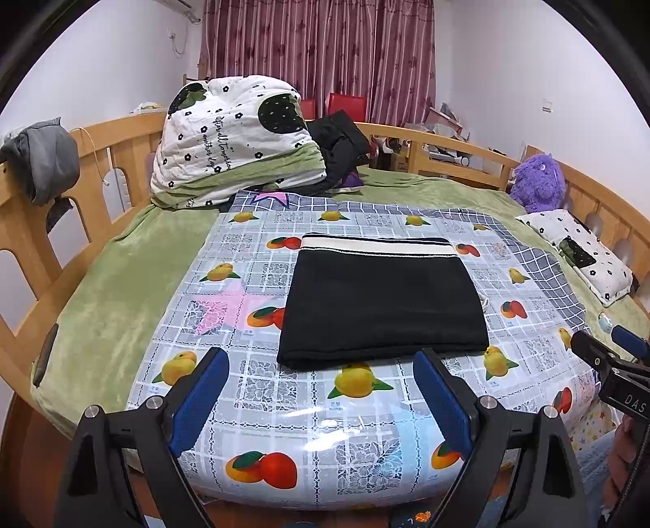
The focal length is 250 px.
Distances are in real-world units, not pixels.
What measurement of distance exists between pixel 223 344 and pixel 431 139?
127.8 cm

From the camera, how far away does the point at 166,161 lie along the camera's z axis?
698 mm

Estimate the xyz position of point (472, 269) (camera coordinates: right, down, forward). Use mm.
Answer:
(374, -30, 535)

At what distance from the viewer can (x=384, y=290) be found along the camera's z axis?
1.318ft

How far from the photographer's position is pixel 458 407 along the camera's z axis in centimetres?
6.9

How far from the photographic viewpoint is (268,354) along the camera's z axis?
33.7 cm

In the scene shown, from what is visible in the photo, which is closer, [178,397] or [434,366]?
[178,397]

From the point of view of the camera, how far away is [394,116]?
2.067 metres

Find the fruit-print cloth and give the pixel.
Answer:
(309, 410)

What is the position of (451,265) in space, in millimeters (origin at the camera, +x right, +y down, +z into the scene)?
(251, -32, 434)

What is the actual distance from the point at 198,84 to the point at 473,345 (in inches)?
48.38

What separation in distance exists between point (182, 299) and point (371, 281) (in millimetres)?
342

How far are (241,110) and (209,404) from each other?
2.785 feet

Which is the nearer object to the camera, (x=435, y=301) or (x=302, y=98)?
(x=435, y=301)

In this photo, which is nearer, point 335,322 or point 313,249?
point 335,322

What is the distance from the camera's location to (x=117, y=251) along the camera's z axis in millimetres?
532

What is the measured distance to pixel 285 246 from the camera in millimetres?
568

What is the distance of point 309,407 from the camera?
27.5 centimetres
